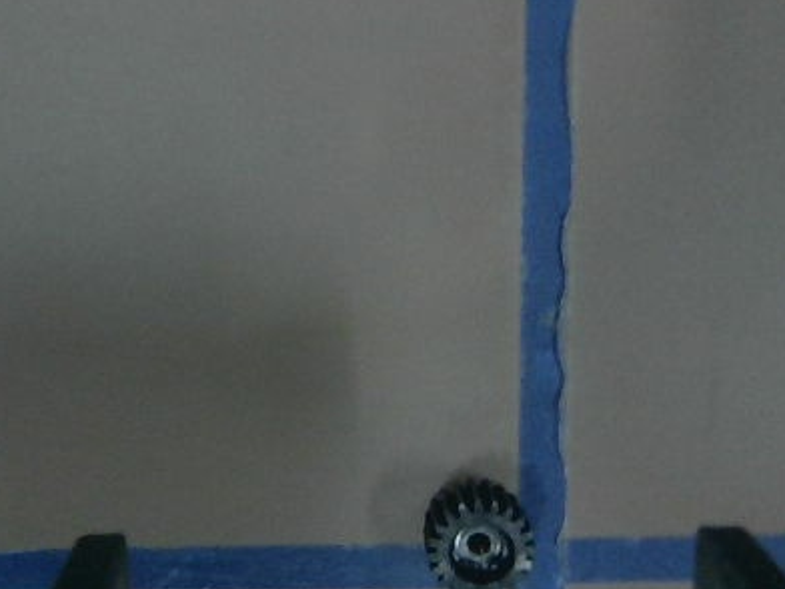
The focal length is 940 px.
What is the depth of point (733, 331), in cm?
19.0
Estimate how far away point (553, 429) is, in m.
0.194
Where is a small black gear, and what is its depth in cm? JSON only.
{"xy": [477, 531], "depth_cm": 19.0}
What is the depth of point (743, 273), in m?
0.188
